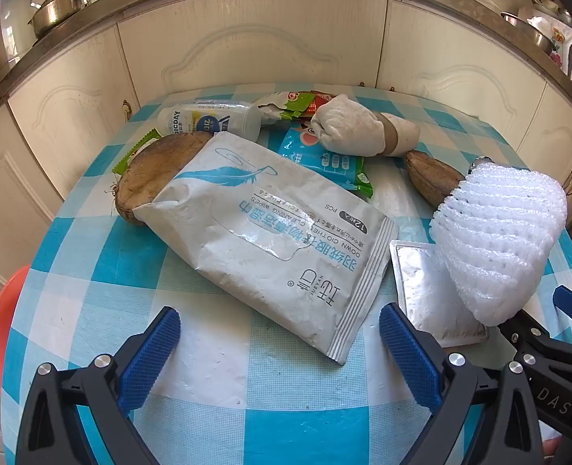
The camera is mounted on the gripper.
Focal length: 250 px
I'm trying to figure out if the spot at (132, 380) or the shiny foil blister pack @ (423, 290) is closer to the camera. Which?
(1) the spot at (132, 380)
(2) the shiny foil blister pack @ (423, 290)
1
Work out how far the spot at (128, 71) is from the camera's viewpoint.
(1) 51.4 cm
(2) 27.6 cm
2
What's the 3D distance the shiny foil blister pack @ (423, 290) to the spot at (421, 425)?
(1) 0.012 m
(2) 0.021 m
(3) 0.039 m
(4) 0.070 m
4
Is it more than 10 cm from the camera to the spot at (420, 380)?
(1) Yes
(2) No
2
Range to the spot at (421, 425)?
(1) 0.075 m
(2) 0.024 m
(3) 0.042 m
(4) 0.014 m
1
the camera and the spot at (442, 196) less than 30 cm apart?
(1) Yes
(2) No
1
